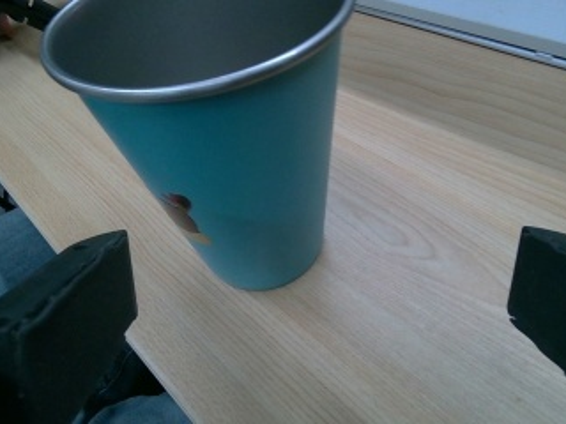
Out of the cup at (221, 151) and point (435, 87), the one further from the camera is point (435, 87).
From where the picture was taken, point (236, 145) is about 3.9 inches away.
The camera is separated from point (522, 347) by 5.7 inches.
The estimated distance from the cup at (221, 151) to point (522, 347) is 5.3 inches.
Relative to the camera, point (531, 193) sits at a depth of 7.5 inches.
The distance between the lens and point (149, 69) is 5.3 inches.
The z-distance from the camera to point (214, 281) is 7.1 inches.
